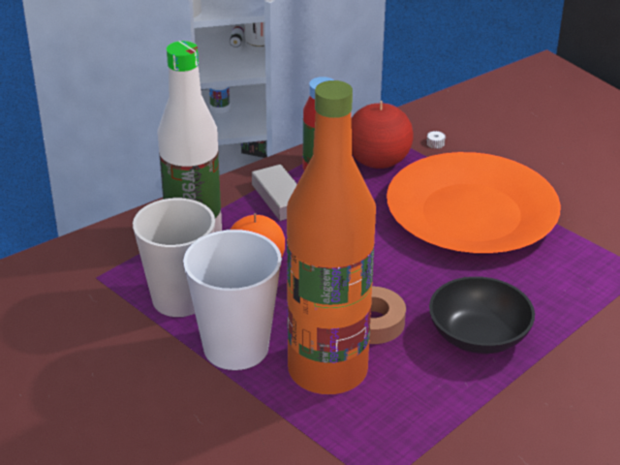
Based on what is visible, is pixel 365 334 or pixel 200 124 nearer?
pixel 365 334

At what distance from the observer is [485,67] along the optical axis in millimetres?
3458

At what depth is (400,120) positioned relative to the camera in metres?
1.36

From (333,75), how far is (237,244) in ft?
4.39

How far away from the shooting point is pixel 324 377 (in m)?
1.09

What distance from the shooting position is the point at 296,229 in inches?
39.43

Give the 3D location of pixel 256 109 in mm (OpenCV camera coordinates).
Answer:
(-121, -276, 2686)

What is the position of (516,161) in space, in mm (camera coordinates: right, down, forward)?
(244, -84, 1411)

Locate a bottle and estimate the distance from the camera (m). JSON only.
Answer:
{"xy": [329, 256], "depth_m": 1.002}

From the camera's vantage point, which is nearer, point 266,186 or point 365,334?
point 365,334

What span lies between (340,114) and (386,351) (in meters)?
0.29

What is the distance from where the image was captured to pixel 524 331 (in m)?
1.12

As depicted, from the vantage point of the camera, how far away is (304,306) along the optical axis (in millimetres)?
1045

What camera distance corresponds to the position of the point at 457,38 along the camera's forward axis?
3.60 m

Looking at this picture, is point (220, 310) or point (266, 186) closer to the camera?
point (220, 310)

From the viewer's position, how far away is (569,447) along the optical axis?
105.1 cm

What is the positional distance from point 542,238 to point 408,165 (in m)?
0.20

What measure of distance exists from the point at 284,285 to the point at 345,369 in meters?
0.17
